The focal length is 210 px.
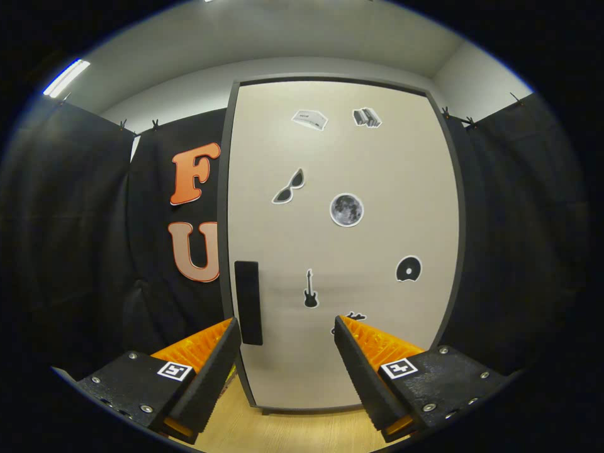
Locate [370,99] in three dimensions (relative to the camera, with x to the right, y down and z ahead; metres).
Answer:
(0.105, -0.219, 0.240)

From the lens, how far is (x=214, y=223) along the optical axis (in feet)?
2.495

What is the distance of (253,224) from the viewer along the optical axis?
0.237m

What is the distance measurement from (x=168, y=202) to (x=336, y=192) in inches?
33.25

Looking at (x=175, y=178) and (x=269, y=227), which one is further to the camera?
(x=175, y=178)

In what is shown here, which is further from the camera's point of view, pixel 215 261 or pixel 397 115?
pixel 215 261

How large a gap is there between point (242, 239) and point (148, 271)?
85.9cm

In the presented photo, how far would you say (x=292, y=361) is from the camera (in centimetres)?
23.6

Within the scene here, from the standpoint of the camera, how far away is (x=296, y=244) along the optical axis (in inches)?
9.31

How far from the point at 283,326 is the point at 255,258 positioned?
0.357 feet

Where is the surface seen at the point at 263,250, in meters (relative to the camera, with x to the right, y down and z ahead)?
(-0.044, 0.031, 0.236)

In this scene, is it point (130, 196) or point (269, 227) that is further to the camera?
point (130, 196)

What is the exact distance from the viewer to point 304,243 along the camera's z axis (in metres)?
0.236

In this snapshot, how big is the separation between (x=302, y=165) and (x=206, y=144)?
0.779 meters

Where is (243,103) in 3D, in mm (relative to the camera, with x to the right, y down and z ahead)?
(-82, -207, 241)

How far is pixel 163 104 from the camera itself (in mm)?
855

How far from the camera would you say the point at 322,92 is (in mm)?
240

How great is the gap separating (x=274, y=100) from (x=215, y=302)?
2.726 ft

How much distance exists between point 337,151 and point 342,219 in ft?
0.315

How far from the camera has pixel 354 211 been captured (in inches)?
9.32

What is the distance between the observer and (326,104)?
0.240 meters
